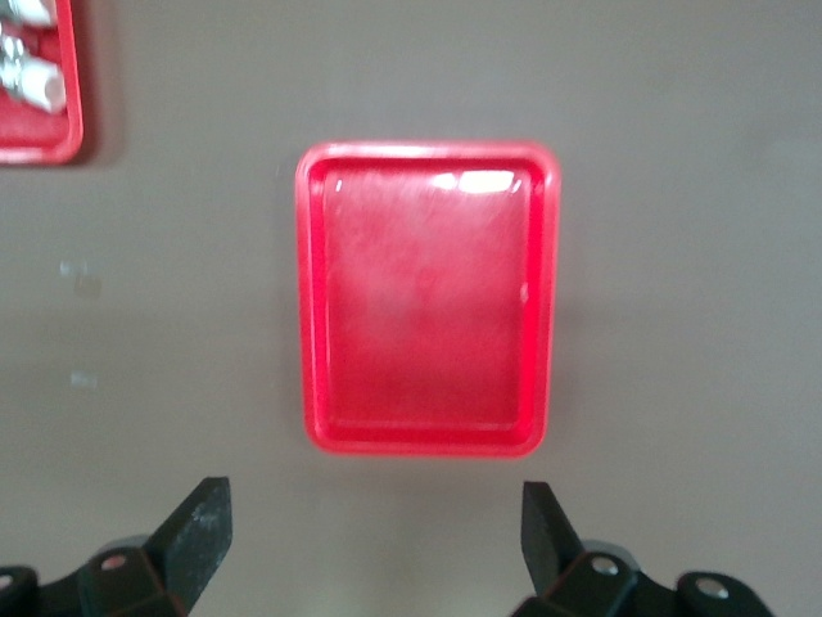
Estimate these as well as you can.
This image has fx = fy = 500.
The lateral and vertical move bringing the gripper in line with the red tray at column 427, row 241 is three centimetres right and nine centimetres up.
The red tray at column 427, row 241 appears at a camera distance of fifty-three centimetres.
